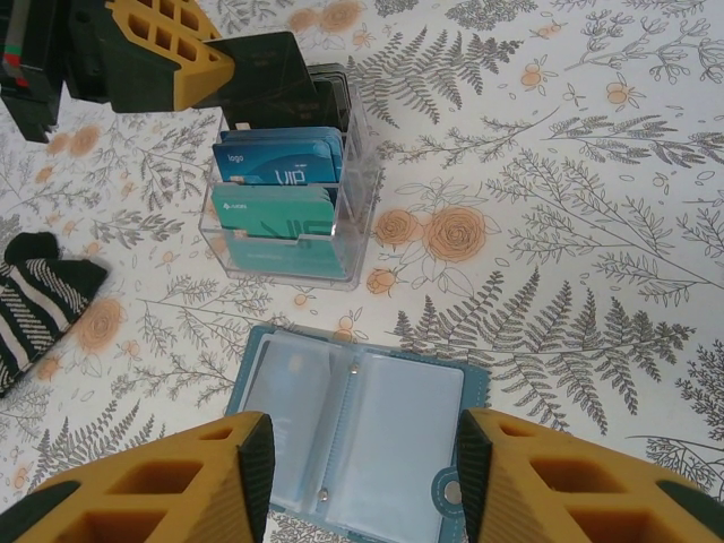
Determine whether the sock near column 40, row 299 is located at a distance greater than 16 cm from the camera.
yes

Determine whether the wallet near column 390, row 413 is located at a distance greater than 40 cm from the camera.
no

Determine whether point column 122, row 319 is located at a distance greater than 20 cm from the camera.
yes

Determine whether point column 169, row 244 is located at a distance greater than 60 cm from the camera.
no

